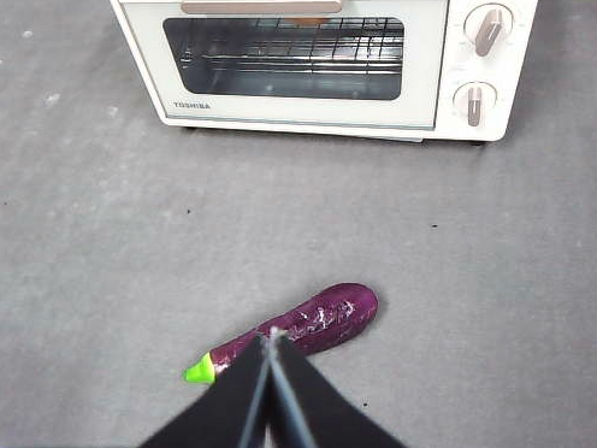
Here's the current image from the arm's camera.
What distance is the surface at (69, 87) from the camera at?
roughly 708mm
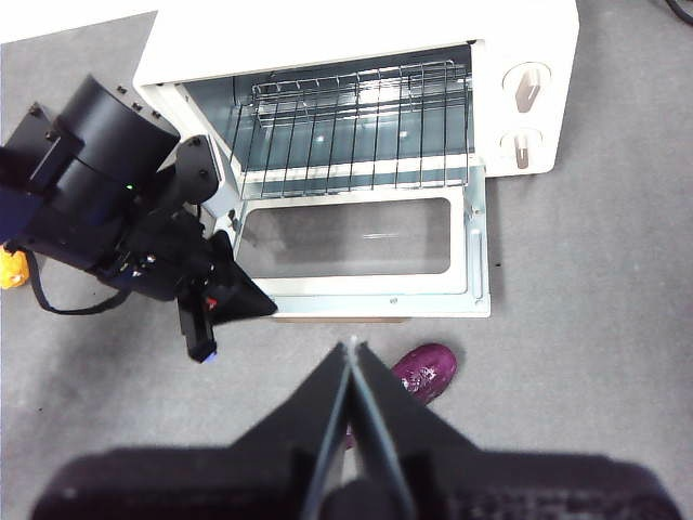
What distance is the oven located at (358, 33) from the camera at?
roughly 379mm
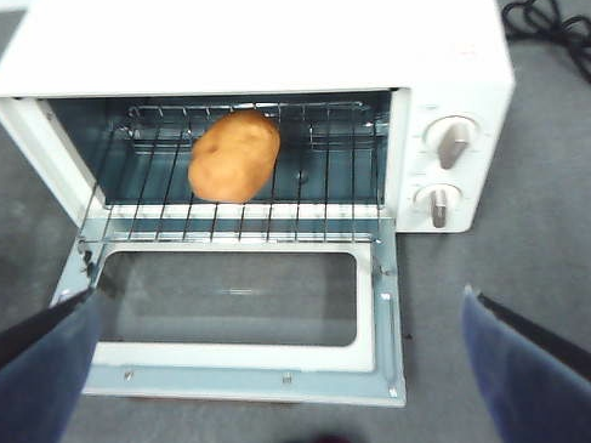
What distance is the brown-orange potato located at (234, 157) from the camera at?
roughly 419mm
